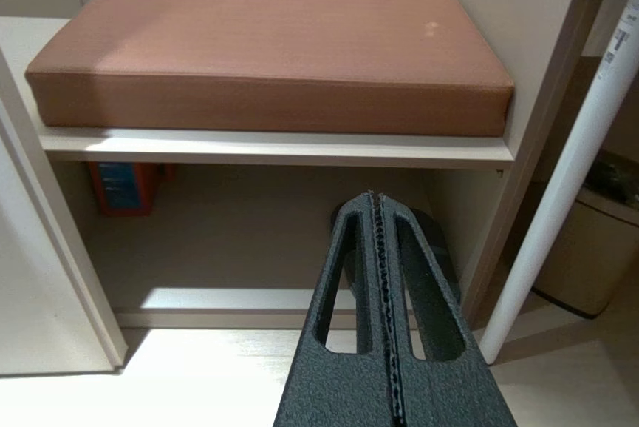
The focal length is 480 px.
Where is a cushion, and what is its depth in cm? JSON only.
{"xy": [189, 52], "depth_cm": 67.9}
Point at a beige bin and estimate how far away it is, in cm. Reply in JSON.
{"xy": [629, 192], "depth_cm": 83.7}
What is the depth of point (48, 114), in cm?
67.8
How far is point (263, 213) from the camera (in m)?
1.10
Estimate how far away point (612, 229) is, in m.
0.86
